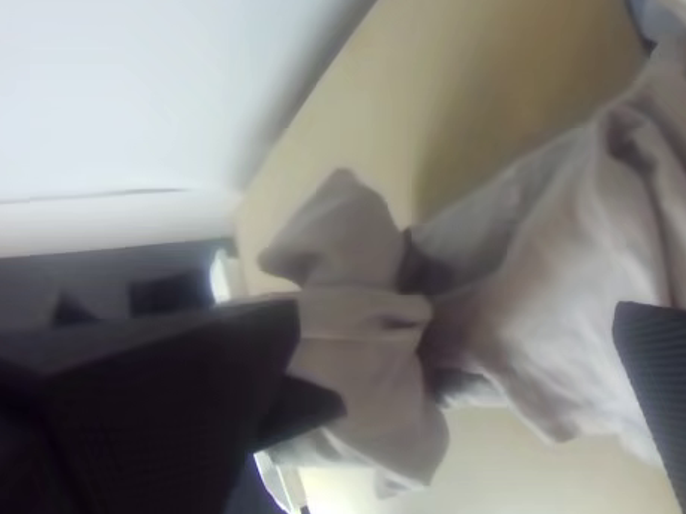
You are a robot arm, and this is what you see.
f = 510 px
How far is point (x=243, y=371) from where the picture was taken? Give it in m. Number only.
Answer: 0.093
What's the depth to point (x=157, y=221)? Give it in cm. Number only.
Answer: 161.4
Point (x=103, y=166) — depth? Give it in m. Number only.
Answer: 1.118
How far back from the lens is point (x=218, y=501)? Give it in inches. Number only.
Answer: 3.2
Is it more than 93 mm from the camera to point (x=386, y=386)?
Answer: yes
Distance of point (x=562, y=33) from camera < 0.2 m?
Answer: no
